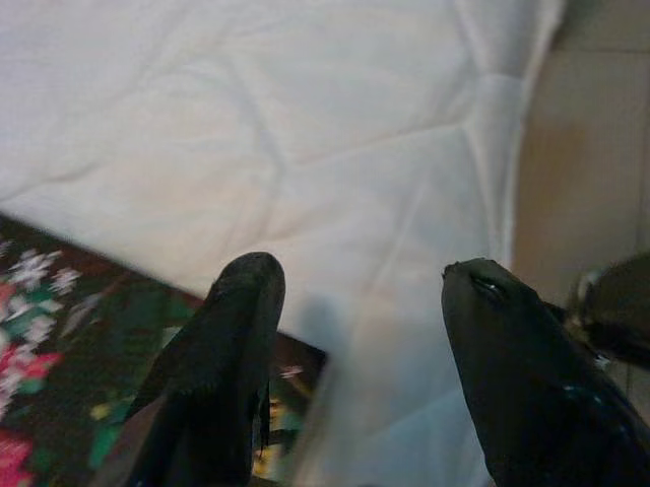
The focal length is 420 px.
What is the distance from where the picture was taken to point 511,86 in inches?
9.24

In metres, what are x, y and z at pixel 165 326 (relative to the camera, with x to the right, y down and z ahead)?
(-0.065, 0.031, 0.163)

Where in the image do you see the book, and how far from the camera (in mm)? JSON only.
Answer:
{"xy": [62, 405], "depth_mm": 159}

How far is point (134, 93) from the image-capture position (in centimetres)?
21.9

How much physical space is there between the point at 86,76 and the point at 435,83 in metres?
0.193

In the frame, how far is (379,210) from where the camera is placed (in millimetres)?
182

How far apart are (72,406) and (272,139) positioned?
13.7 cm

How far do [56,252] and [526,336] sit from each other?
195mm

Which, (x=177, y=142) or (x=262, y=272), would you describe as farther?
(x=177, y=142)

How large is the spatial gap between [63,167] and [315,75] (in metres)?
0.138

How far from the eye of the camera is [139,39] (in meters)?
0.234

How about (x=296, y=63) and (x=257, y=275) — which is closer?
(x=257, y=275)

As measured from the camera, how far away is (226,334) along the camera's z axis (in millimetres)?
67

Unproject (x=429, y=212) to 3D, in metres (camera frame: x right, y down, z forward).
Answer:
(0.045, -0.016, 0.187)

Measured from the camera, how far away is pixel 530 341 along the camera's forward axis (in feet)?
0.217

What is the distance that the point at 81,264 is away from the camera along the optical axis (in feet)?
0.592

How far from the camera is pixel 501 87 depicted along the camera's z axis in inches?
8.91
